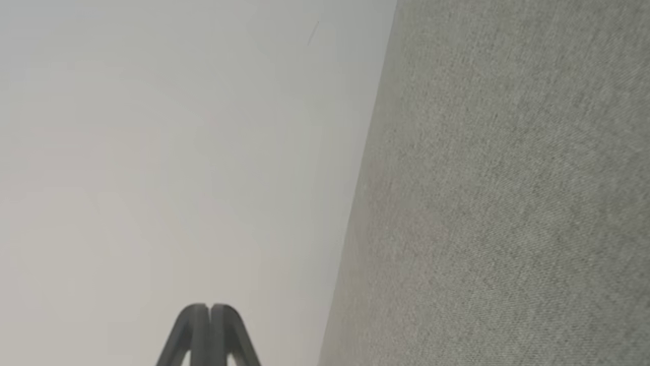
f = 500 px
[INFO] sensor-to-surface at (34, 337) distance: 538mm
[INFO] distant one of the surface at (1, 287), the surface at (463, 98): The surface at (1, 287)
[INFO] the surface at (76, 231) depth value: 520mm
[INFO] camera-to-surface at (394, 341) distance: 311mm
